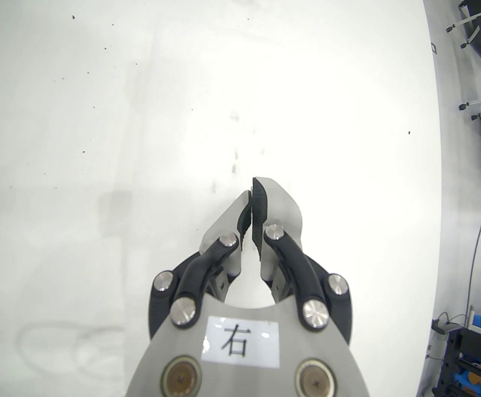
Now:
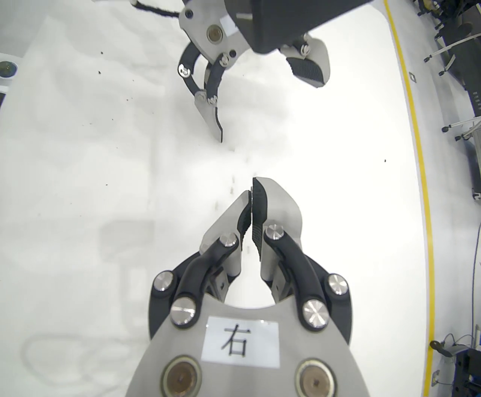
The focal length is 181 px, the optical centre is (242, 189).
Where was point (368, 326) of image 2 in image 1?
[373, 311]
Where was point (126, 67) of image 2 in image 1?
[104, 11]
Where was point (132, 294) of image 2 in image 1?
[119, 278]
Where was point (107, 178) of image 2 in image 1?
[84, 146]
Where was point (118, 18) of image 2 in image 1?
out of view
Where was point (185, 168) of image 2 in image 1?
[176, 136]
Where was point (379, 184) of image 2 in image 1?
[400, 161]
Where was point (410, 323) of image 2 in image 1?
[414, 308]
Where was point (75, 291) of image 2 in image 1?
[56, 274]
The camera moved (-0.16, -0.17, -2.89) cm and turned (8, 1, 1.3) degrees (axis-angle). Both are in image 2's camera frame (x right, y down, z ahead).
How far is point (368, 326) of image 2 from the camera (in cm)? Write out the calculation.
Same point in image 1: (373, 311)
Lens distortion: too large to triangulate
Estimated depth: about 22.7 cm
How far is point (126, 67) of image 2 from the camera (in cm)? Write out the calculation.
Same point in image 1: (104, 11)
Lens distortion: too large to triangulate
Estimated depth: about 19.4 cm
